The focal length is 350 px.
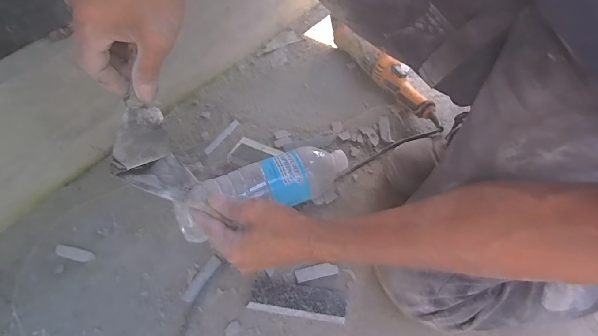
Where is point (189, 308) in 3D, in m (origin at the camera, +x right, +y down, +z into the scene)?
(-0.136, 0.175, 0.437)

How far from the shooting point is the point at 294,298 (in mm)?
429

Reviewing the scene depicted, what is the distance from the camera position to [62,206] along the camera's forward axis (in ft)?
1.766

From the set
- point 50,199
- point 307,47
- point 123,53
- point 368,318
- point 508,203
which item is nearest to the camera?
point 508,203

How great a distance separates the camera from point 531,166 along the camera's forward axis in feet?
1.112

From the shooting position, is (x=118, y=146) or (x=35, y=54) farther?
(x=35, y=54)

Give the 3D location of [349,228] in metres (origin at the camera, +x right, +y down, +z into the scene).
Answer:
(0.049, 0.059, 0.342)

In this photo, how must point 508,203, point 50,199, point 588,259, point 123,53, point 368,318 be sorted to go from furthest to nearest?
point 50,199
point 368,318
point 123,53
point 508,203
point 588,259

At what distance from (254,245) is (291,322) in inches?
5.29

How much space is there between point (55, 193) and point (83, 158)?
0.223 ft

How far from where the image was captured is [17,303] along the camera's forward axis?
440mm

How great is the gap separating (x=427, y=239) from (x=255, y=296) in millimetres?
224

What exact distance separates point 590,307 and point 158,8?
0.477 meters

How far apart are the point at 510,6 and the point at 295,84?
1.398 feet

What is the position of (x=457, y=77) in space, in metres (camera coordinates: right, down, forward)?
(0.196, -0.112, 0.433)

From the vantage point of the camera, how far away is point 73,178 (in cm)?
57.3

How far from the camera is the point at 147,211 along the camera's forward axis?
539 millimetres

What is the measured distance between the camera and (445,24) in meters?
0.399

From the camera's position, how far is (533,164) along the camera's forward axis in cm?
33.8

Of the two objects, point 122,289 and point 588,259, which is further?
point 122,289

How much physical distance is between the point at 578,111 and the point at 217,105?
56.7 centimetres

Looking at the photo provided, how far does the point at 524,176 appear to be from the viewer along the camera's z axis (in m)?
0.340

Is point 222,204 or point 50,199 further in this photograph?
point 50,199
